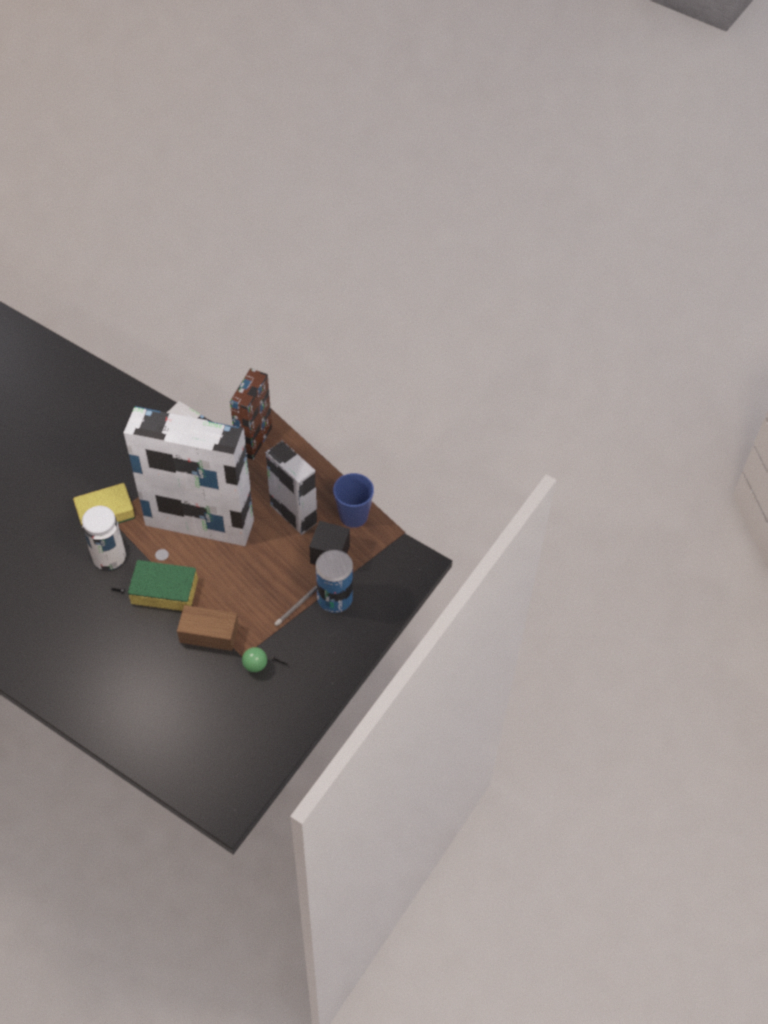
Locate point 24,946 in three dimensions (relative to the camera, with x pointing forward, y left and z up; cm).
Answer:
(307.5, 81.1, -98.0)

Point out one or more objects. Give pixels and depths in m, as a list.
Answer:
- sponge (162, 585): 2.510 m
- box (252, 410): 2.610 m

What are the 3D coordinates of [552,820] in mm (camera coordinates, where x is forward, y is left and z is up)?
(3263, -403, -738)

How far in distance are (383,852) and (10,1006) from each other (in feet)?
3.439

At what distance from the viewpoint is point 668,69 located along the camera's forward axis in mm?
4797

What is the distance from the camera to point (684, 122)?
464.5 centimetres

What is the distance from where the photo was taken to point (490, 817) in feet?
10.708

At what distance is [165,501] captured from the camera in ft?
8.329

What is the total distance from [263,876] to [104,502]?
1063 mm

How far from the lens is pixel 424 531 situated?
12.172 ft

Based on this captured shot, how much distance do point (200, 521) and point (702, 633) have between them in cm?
156.1

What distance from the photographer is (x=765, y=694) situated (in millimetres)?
3458

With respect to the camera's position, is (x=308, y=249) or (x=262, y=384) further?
(x=308, y=249)

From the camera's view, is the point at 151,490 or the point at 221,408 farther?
the point at 221,408

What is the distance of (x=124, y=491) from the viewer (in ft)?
8.626

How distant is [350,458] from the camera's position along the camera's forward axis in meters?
3.840

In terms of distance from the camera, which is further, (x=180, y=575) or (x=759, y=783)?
(x=759, y=783)

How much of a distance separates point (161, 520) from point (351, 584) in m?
0.400
